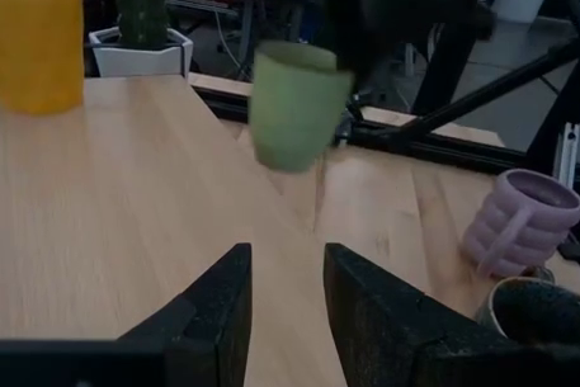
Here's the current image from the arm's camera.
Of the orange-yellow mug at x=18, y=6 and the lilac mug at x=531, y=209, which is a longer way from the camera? The lilac mug.
